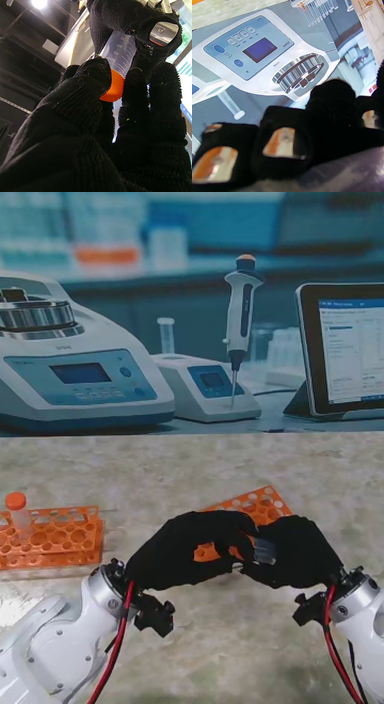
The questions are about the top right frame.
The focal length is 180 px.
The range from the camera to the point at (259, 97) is 681 mm.
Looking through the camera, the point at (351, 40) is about 1171 mm away.
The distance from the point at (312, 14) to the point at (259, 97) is 574 mm.
